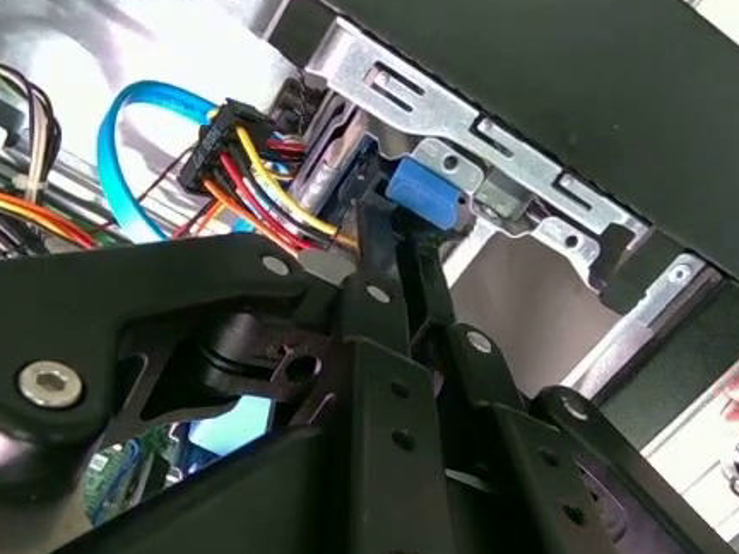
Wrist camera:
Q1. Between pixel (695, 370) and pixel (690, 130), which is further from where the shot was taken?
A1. Pixel (695, 370)

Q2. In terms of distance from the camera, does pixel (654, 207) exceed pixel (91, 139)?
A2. No

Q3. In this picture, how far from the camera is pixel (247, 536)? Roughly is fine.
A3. 7 cm

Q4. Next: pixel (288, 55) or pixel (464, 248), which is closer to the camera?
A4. Pixel (288, 55)

